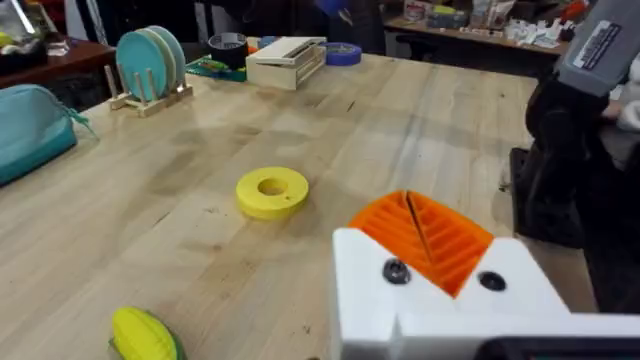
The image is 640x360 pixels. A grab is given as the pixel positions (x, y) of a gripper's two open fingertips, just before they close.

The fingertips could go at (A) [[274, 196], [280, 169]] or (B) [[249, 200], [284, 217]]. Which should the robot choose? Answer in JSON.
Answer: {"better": "A", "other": "finger_hits_object"}

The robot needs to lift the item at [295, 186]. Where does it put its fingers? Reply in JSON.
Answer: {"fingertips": [[268, 192], [318, 207]]}

